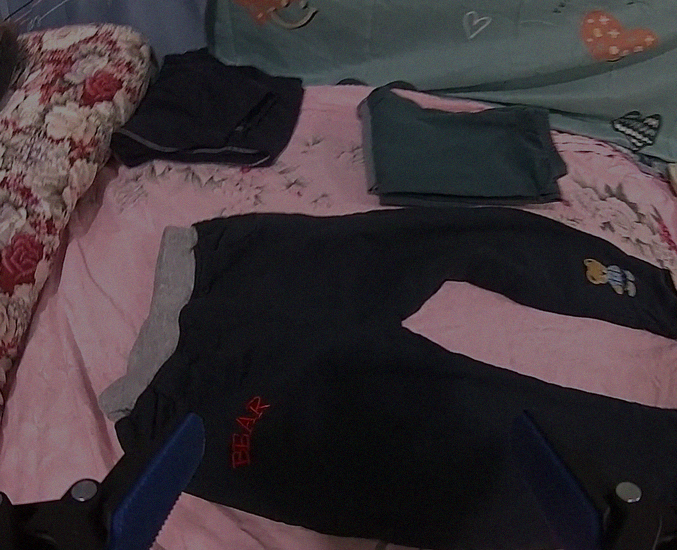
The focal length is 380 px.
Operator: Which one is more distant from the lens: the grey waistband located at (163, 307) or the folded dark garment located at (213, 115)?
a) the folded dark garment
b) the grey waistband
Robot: a
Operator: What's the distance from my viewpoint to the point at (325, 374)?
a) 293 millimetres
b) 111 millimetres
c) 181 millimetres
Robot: a
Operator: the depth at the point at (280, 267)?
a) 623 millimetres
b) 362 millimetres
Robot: b
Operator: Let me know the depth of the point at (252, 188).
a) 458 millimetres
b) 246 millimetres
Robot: a
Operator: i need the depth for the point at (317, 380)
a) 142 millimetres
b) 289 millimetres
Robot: b
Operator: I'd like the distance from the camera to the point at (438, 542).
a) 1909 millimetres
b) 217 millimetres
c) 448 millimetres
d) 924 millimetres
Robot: b
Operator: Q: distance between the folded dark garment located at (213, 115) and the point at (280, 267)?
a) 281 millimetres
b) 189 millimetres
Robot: a
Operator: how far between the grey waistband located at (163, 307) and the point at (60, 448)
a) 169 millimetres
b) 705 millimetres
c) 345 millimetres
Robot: a
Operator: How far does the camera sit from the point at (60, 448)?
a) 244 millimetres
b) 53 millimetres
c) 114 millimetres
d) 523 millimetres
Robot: a
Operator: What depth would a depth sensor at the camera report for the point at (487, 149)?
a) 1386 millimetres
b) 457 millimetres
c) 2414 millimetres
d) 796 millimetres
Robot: b
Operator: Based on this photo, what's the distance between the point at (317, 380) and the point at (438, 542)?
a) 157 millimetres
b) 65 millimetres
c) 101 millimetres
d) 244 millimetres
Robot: a
